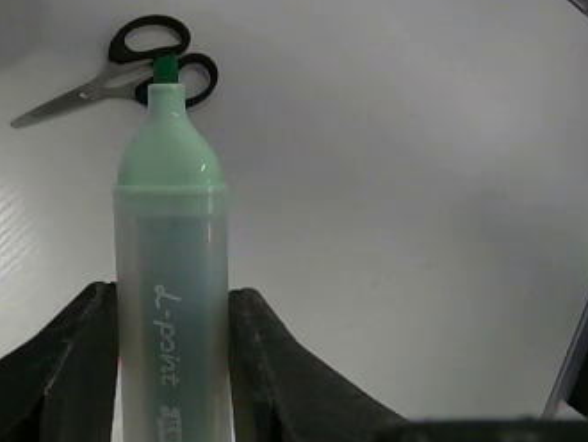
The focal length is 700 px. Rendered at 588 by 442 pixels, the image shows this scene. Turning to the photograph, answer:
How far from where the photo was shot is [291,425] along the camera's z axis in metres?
0.07

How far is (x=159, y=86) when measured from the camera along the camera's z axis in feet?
0.47

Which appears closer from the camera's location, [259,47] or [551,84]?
[259,47]

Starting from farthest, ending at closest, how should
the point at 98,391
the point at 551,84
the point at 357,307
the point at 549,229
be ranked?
1. the point at 551,84
2. the point at 549,229
3. the point at 357,307
4. the point at 98,391

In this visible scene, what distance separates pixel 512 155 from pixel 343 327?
192mm

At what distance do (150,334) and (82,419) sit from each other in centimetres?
4.3

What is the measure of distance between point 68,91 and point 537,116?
324 millimetres

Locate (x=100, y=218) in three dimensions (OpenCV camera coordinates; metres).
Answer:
(-0.090, -0.001, 0.317)

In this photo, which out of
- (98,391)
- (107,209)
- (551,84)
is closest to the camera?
(98,391)

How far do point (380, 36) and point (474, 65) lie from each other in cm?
7.5

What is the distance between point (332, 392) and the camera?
8.8 centimetres

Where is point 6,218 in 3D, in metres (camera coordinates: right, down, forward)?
(-0.127, -0.001, 0.295)

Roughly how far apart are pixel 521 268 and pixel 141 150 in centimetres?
33.5

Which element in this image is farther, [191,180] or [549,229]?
[549,229]

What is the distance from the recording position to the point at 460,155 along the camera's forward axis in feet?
1.48

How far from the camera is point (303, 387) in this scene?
0.296 ft

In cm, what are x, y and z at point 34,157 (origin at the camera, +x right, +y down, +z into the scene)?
(-12.1, -3.0, 31.4)

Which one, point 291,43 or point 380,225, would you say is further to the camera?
point 291,43

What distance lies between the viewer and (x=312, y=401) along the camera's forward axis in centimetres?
8.5

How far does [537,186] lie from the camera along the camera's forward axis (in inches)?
18.51

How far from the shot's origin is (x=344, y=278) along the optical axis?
1.203 ft

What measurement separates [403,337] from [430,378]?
0.02 metres

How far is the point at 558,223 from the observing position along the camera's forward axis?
1.521ft
